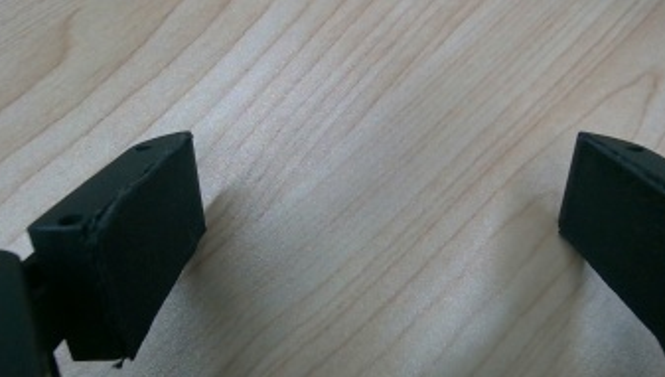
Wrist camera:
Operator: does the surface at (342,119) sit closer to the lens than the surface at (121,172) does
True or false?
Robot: false
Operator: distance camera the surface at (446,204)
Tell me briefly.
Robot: Looks like 0.10 m.
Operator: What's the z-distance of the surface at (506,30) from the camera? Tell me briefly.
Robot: Depth: 0.12 m.
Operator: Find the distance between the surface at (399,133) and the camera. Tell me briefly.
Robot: Close to 0.11 m.
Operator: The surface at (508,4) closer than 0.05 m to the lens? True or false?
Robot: false
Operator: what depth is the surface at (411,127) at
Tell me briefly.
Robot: Somewhere near 0.11 m.
